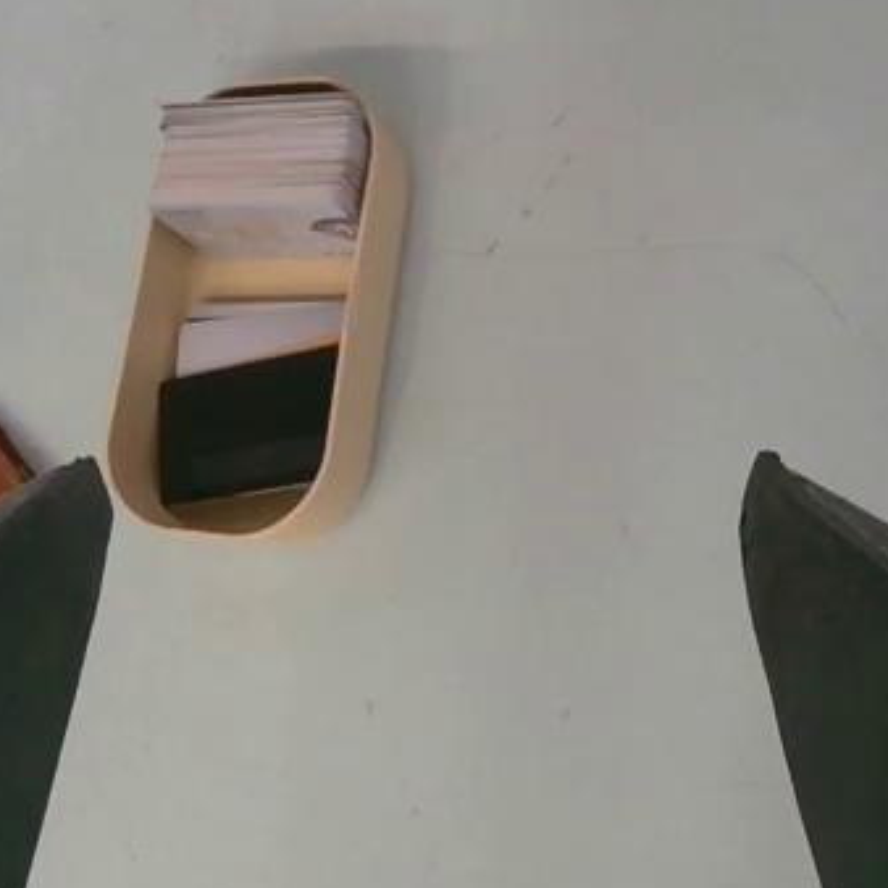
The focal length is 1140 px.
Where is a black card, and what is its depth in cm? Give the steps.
Pixel: (245, 426)
Endpoints: (239, 366), (260, 493)
Size in pixels = √((260 - 239)² + (493 - 366)²) = 129 px
Real size ≈ 5.4 cm
Depth = focal length × real size / size in pixels = 1140 × 5.4 / 129 = 47.7 cm
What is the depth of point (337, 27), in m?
0.519
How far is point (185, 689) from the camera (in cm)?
45.7
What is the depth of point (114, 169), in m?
0.545
